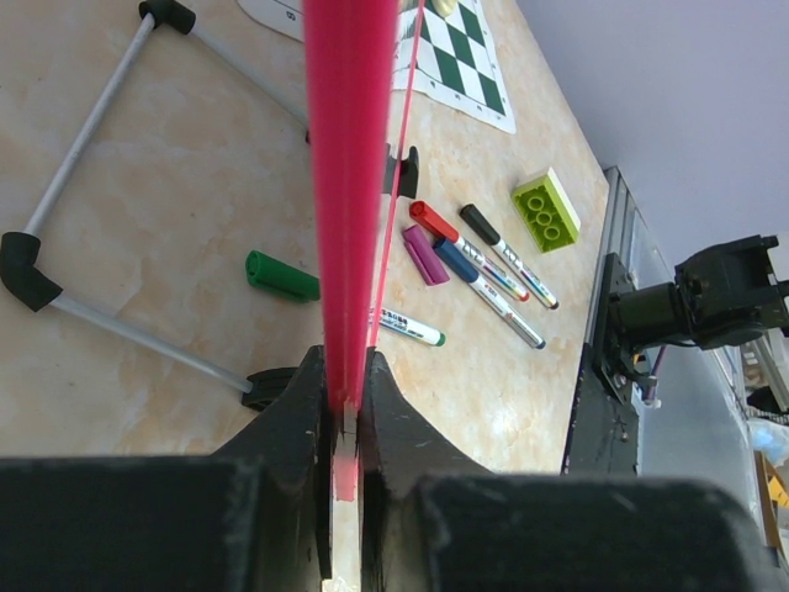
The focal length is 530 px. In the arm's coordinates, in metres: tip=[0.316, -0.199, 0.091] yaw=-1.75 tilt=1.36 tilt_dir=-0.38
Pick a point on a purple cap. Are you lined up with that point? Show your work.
Purple cap: pixel (417, 241)
Going straight down, the gripper lands at: (199, 408)
Gap right in the picture ≈ 0.137 m
Gap up in the picture ≈ 0.124 m
Picture right, in the arm's axes = (cos(yaw), sin(yaw)) = (cos(-1.75), sin(-1.75)) = (-0.178, -0.984)
Picture up, in the arm's axes = (-sin(yaw), cos(yaw)) = (0.984, -0.178)
Move = gap right · picture right + gap up · picture up = 0.137 · (-0.178, -0.984) + 0.124 · (0.984, -0.178) = (0.098, -0.157) m
Goal = tip + move = (0.316, -0.199) + (0.098, -0.157) = (0.414, -0.356) m
Length of the move = √(0.098² + (-0.157)²) = 0.185 m
Lined up (within 0.02 m)? 0.185 ≥ 0.02, so no
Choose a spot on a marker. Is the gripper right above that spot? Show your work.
Marker: pixel (471, 215)
Going straight down, the gripper lands at: (199, 408)
Gap right in the picture ≈ 0.201 m
Gap up in the picture ≈ 0.171 m
Picture right, in the arm's axes = (cos(yaw), sin(yaw)) = (cos(-1.75), sin(-1.75)) = (-0.178, -0.984)
Picture up, in the arm's axes = (-sin(yaw), cos(yaw)) = (0.984, -0.178)
Move = gap right · picture right + gap up · picture up = 0.201 · (-0.178, -0.984) + 0.171 · (0.984, -0.178) = (0.132, -0.228) m
Goal = tip + move = (0.316, -0.199) + (0.132, -0.228) = (0.448, -0.427) m
Length of the move = √(0.132² + (-0.228)²) = 0.263 m
Lined up (within 0.02 m)? 0.263 ≥ 0.02, so no
